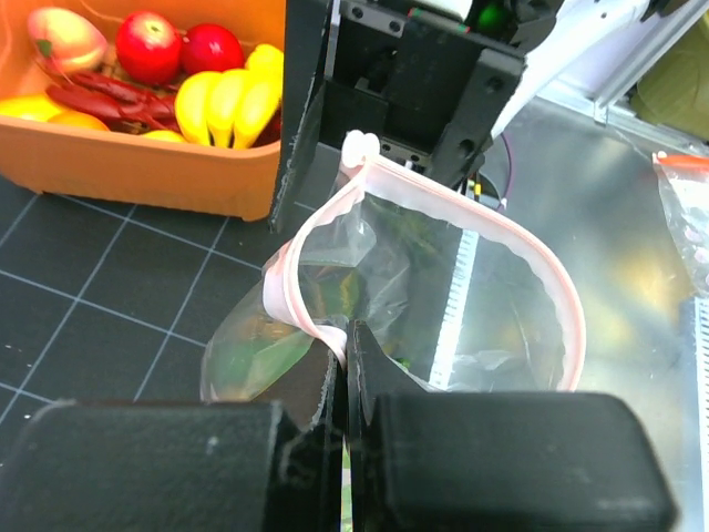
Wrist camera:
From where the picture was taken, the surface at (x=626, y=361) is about 57 cm away.
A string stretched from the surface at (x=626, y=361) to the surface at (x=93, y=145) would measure 67 cm.
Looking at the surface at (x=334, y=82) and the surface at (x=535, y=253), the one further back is the surface at (x=334, y=82).
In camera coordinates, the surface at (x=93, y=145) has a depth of 39 cm.
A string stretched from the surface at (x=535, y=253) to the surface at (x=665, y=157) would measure 74 cm.
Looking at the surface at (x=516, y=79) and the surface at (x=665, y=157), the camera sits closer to the surface at (x=516, y=79).
